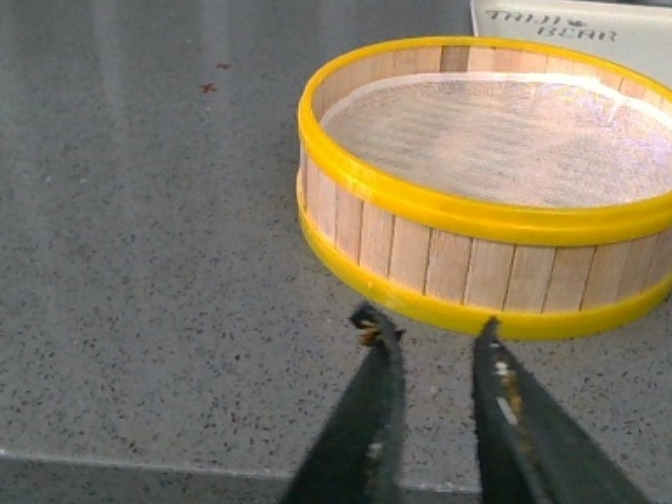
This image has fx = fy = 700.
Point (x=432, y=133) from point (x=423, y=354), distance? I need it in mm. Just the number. 162
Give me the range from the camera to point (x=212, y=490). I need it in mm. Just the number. 261
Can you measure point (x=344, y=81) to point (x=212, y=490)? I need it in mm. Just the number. 249
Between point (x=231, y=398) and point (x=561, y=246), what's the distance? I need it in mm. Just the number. 147
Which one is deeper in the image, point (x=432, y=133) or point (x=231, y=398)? point (x=432, y=133)
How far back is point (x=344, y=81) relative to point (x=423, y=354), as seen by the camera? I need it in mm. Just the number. 110
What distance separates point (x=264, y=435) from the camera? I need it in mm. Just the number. 268
